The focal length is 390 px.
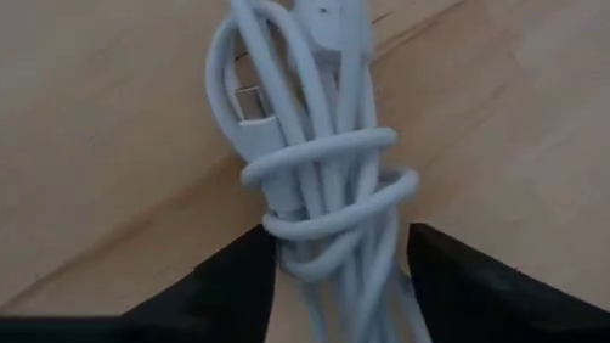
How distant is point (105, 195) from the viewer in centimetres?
11.1

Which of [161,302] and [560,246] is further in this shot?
[560,246]

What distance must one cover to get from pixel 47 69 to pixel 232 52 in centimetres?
5.0

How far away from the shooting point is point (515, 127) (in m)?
0.12

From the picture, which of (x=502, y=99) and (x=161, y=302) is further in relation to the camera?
(x=502, y=99)

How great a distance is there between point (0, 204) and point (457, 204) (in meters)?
0.13

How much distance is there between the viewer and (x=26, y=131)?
10.7 centimetres

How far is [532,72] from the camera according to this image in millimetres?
116

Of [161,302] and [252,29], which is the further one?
[252,29]

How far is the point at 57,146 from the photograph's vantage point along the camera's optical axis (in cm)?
10.8

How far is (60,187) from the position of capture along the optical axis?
0.11 m

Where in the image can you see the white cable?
(315, 183)

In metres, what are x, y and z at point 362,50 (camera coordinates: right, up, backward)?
(0.014, 0.030, -0.096)

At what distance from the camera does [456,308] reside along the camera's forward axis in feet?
0.26

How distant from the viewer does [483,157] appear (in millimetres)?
118

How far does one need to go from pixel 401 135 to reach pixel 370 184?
2.9cm

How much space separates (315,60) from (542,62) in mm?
71

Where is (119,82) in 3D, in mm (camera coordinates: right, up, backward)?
(-50, 24, -107)
